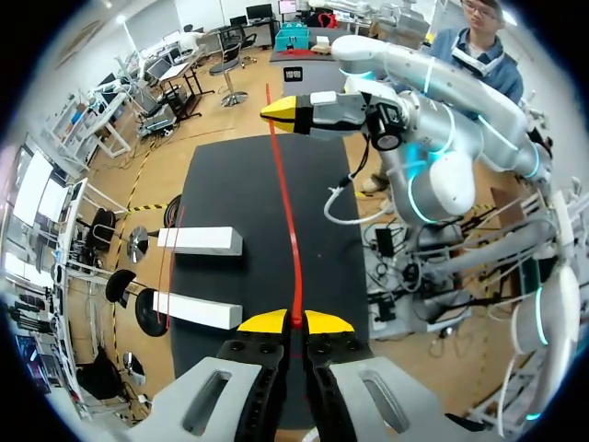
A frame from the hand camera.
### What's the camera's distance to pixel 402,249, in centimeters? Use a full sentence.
The camera is separated from pixel 402,249 by 124.7cm.

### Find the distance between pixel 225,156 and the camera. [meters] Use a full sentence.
Along the camera's viewing axis, pixel 225,156 is 0.763m out.

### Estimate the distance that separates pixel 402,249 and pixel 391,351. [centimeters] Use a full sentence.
Between pixel 402,249 and pixel 391,351, the distance is 77.4cm.

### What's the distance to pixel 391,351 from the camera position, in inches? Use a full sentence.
Pixel 391,351 sits 43.7in from the camera.

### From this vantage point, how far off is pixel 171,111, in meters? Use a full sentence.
Looking through the camera, pixel 171,111 is about 1.848m away.

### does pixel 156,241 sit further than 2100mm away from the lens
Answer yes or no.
No.

